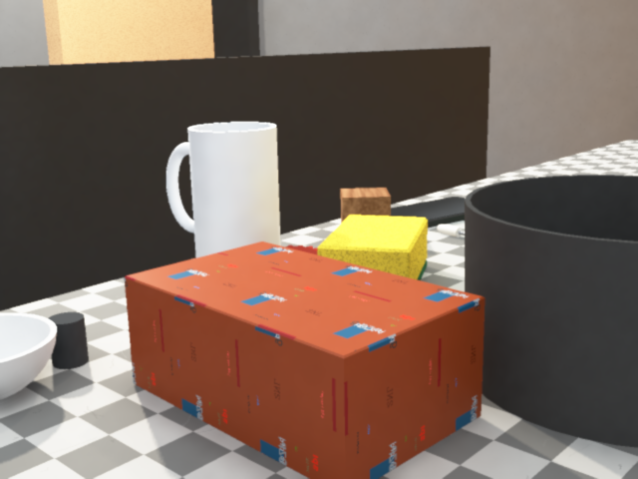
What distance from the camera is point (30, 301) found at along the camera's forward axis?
87.2cm

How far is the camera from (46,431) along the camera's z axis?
0.374 meters

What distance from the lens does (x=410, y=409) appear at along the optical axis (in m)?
0.335

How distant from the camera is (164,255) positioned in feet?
3.284

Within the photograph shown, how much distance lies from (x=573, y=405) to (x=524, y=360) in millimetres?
29

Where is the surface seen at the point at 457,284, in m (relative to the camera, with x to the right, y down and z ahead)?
(0.103, 0.034, 0.581)

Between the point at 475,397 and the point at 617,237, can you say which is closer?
the point at 475,397

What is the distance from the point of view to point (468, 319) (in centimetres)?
35.6

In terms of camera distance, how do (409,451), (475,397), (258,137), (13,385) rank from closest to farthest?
(409,451)
(475,397)
(13,385)
(258,137)

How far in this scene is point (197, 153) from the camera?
0.601 m

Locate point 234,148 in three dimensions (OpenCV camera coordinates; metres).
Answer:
(-0.064, -0.069, 0.590)

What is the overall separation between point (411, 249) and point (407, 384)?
0.695 ft

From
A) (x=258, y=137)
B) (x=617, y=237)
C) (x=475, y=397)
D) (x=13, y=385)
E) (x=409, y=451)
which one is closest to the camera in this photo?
(x=409, y=451)

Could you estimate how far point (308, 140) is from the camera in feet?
3.824

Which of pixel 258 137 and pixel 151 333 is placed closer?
pixel 151 333

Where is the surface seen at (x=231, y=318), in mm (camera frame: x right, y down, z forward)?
(-39, 35, 346)

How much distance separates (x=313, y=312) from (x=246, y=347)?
33 mm

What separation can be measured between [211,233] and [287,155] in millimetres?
541

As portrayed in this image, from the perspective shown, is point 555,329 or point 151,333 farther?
point 151,333

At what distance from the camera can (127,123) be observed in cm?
92.9

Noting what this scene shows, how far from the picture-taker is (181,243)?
3.341 feet

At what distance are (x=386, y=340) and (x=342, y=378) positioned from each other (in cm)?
2.6

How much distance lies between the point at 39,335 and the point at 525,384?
0.267 m
